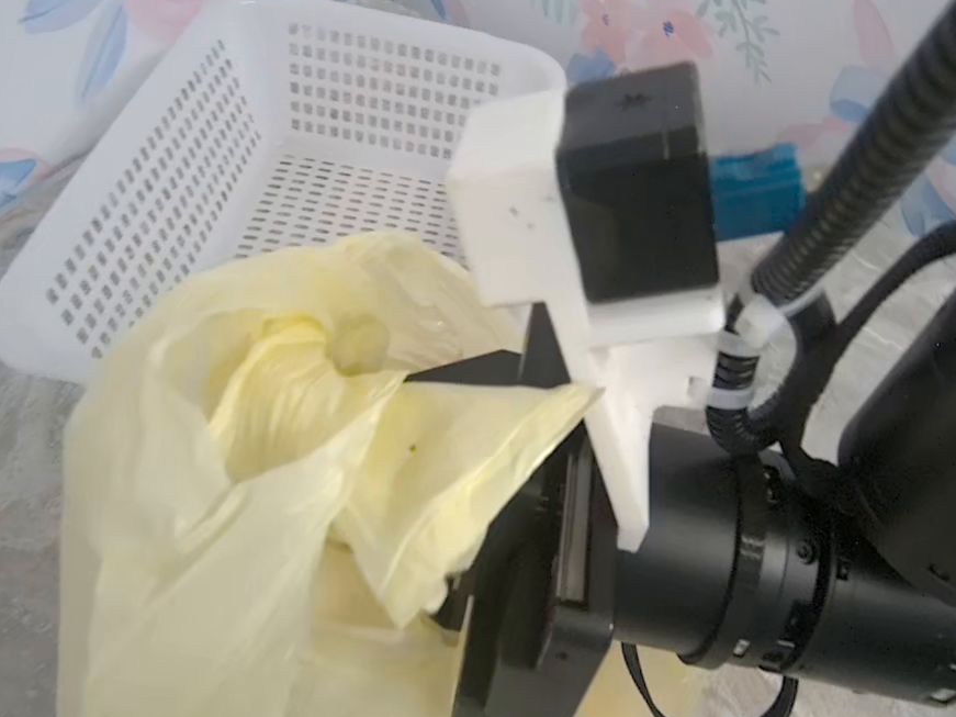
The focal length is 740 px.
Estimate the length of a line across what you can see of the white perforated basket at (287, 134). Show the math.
True span ≈ 34.8 cm
Opposite edges: (35, 229), (551, 59)
Apparent span = √((551 − 35)² + (229 − 59)²) = 543 px
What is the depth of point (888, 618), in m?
0.18
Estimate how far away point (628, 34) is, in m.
0.73
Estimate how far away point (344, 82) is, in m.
0.58
